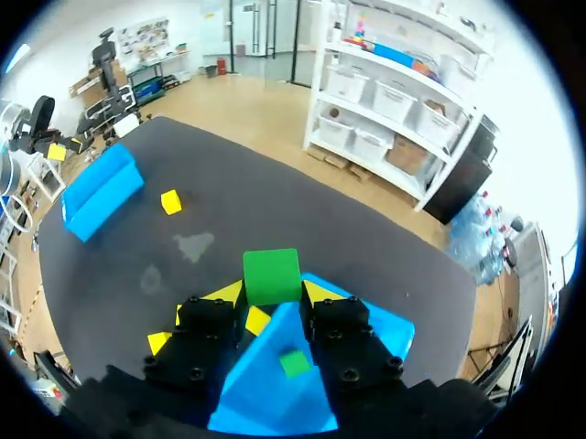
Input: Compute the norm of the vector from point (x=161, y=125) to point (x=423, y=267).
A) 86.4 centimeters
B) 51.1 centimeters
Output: A) 86.4 centimeters
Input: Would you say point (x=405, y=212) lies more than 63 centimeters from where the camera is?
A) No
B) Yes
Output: B) Yes
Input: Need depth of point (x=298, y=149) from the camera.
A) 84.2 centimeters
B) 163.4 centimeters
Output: B) 163.4 centimeters
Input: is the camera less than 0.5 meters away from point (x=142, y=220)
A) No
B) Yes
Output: B) Yes
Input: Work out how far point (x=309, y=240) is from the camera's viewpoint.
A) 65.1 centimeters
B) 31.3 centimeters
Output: B) 31.3 centimeters
